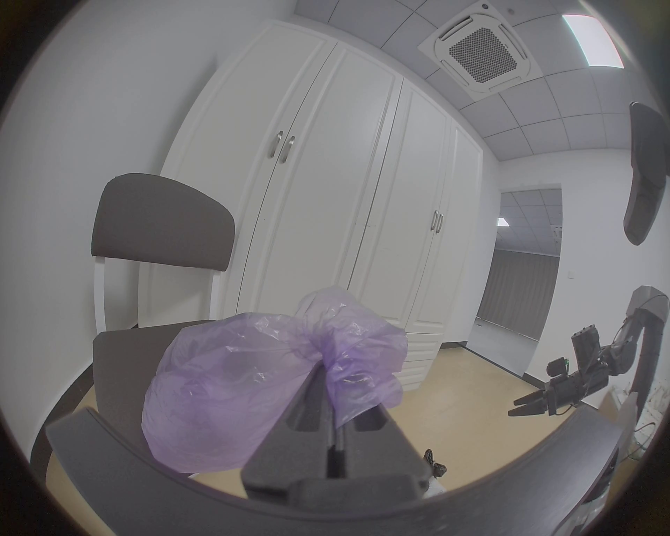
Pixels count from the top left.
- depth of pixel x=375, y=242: 29.1 inches
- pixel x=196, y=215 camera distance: 15.5 inches
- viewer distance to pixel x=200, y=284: 20.8 inches
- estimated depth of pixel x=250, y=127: 19.6 inches
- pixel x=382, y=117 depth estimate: 25.6 inches
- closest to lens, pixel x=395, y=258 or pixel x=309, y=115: pixel x=309, y=115
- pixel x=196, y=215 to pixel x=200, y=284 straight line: 10.0 inches
